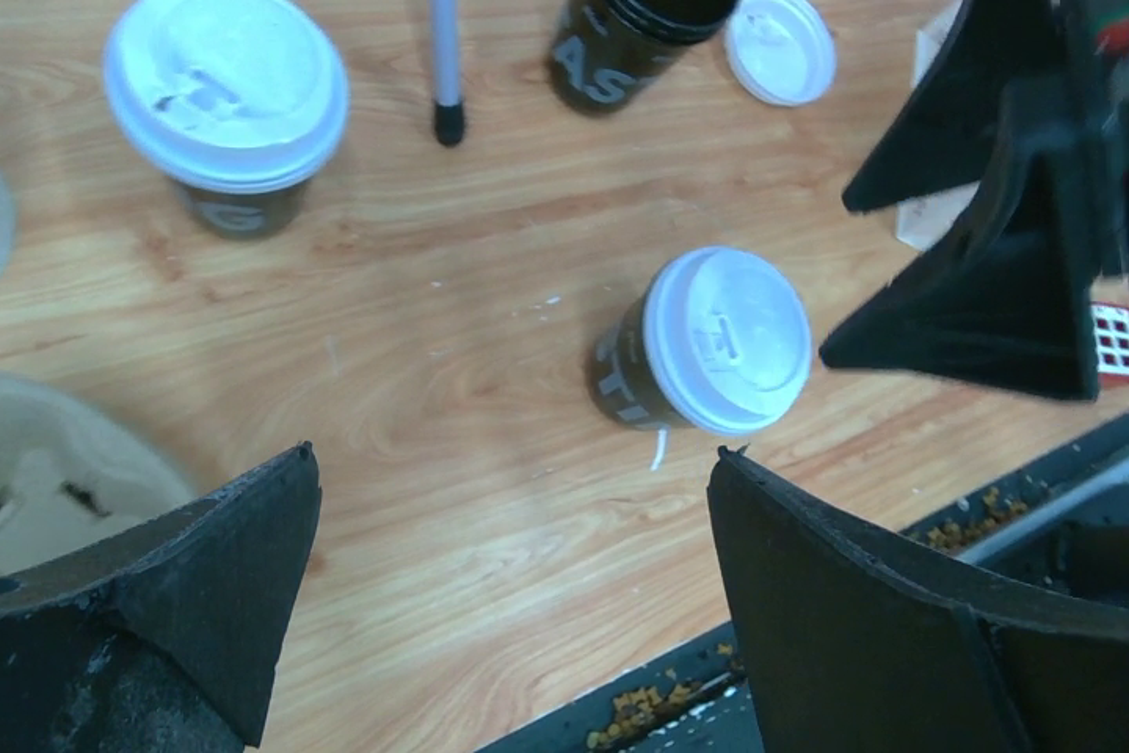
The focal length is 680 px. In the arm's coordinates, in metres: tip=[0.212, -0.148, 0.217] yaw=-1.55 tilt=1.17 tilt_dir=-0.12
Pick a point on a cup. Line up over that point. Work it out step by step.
Cup: at (223, 74)
Where the gripper would land: (381, 516)
Offset right in the image ~ -0.086 m
Offset up in the image ~ 0.160 m
Image right, in the arm's axes = (cos(yaw), sin(yaw)) = (cos(-1.55), sin(-1.55)) = (0.021, -1.000)
Image up, in the arm's axes = (-sin(yaw), cos(yaw)) = (1.000, 0.021)
Move = offset right * image right + offset up * image up = -0.086 * (0.021, -1.000) + 0.160 * (1.000, 0.021) = (0.158, 0.089) m
New position = tip + move = (0.212, -0.148) + (0.158, 0.089) = (0.370, -0.059) m
Length of the move = sqrt(0.158**2 + 0.089**2) = 0.181 m
Lined up before the move (within 0.02 m)? 0.181 >= 0.02, so no
